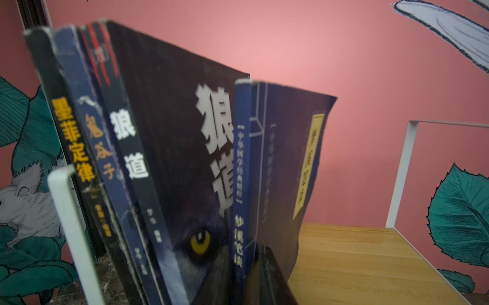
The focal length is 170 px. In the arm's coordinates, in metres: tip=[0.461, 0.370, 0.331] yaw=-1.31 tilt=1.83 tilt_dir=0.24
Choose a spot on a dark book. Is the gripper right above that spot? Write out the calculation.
Dark book: at (39, 39)
Spot straight below the gripper: below the picture
Offset right in the picture: about -0.077 m
Offset up in the picture: about -0.001 m
Picture right, in the arm's axes = (cos(yaw), sin(yaw)) = (cos(-1.31), sin(-1.31)) = (0.258, -0.966)
Picture up, in the arm's axes = (-sin(yaw), cos(yaw)) = (0.966, 0.258)
Move = offset right * picture right + offset up * picture up = -0.077 * (0.258, -0.966) + (-0.001) * (0.966, 0.258) = (-0.021, 0.074) m
Target = tip + move = (0.461, 0.370) + (-0.021, 0.074) = (0.440, 0.444) m
Distance to move = sqrt((-0.021)^2 + 0.074^2) = 0.077 m
Lined up (within 0.02 m)? 0.077 >= 0.02, so no
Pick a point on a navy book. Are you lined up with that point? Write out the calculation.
Navy book: at (70, 53)
Spot straight below the gripper: below the picture
Offset right in the picture: about -0.064 m
Offset up in the picture: about -0.004 m
Picture right, in the arm's axes = (cos(yaw), sin(yaw)) = (cos(-1.31), sin(-1.31)) = (0.258, -0.966)
Picture up, in the arm's axes = (-sin(yaw), cos(yaw)) = (0.966, 0.258)
Move = offset right * picture right + offset up * picture up = -0.064 * (0.258, -0.966) + (-0.004) * (0.966, 0.258) = (-0.020, 0.061) m
Target = tip + move = (0.461, 0.370) + (-0.020, 0.061) = (0.441, 0.431) m
Distance to move = sqrt((-0.020)^2 + 0.061^2) = 0.064 m
Lined up (within 0.02 m)? 0.064 >= 0.02, so no
